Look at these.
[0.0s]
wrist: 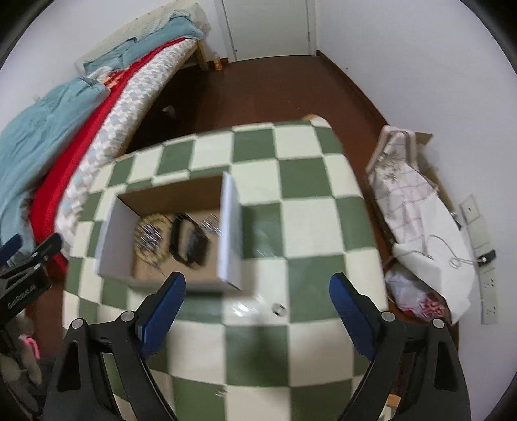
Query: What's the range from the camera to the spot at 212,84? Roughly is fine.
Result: 139 centimeters
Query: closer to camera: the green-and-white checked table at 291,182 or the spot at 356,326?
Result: the spot at 356,326
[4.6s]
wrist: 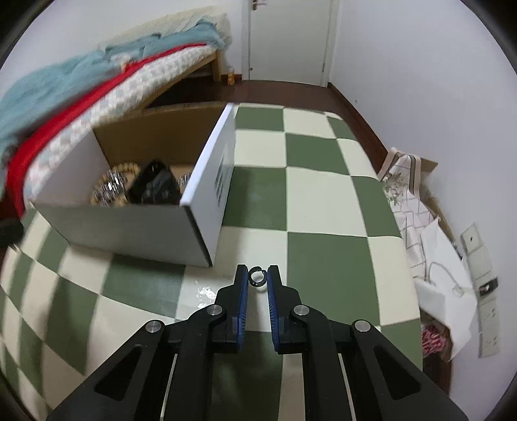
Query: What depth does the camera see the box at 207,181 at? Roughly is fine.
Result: 11 centimeters
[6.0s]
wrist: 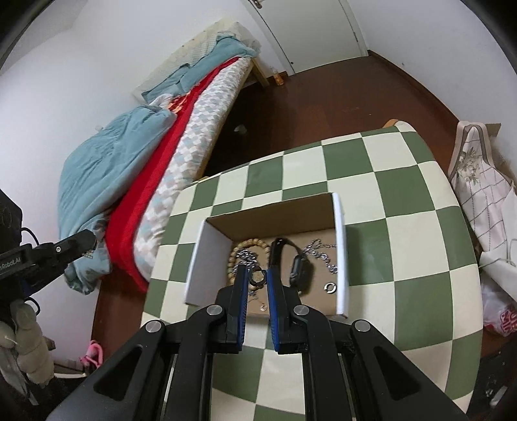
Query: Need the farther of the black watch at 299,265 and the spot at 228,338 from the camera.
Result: the black watch at 299,265
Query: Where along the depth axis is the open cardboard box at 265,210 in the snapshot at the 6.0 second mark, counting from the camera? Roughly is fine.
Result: 23 centimeters
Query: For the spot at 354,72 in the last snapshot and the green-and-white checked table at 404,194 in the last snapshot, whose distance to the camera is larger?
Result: the spot at 354,72 in the last snapshot
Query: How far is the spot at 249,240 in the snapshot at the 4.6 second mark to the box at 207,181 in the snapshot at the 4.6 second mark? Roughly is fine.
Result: 7 centimeters
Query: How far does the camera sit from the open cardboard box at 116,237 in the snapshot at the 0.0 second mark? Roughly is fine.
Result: 23 centimeters
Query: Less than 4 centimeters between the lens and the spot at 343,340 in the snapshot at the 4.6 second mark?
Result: no
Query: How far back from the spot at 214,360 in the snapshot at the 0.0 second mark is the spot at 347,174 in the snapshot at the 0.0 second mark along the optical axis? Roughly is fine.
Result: 9 centimeters
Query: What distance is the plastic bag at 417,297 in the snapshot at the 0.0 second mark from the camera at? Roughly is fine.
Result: 43 centimeters
